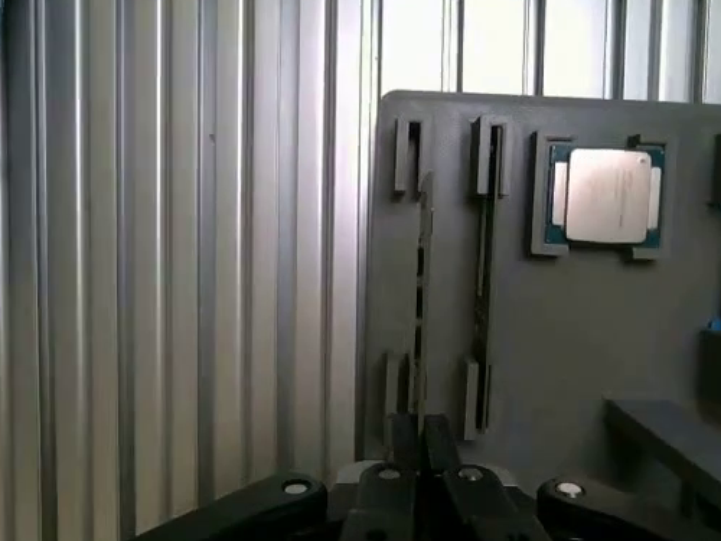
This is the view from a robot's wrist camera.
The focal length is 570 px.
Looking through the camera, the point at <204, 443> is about 11.2 in away.
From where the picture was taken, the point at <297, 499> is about 3.8 in away.
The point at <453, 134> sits 10.5 in from the camera.
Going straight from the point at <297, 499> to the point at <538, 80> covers 9.6 in.
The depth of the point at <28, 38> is 10.9 in.
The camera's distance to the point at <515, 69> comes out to 10.7 in.
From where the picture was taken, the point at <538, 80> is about 10.8 in away.
